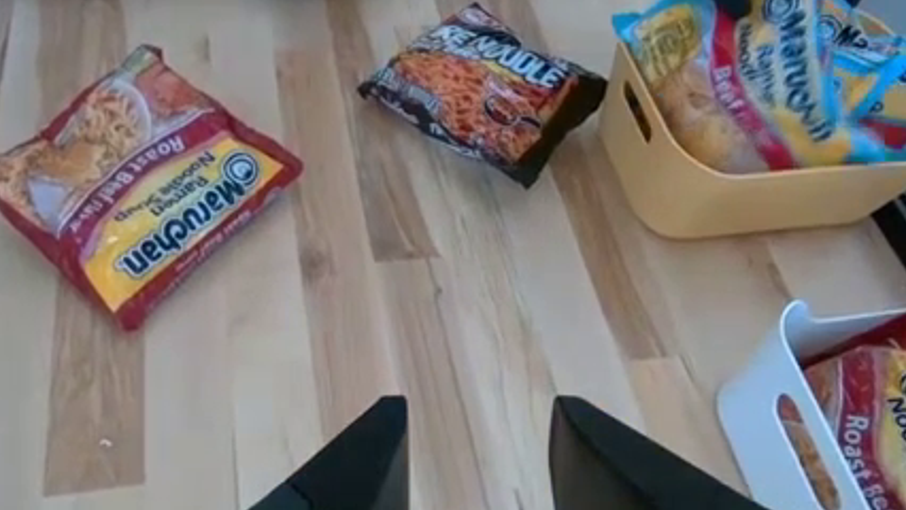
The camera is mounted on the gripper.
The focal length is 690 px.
To bring the tool in line with the yellow-and-blue noodle packet at (736,73), nudge it right.
Measured along the approach axis, the fingertips are short of the red-orange Maruchan packet at (145,175) by 29 cm.
Relative to the camera, the yellow-and-blue noodle packet at (736,73) sits at a depth of 39 cm.
Measured sideways from the fingers, the position of the red-orange Maruchan packet at (145,175) is 16 cm left.
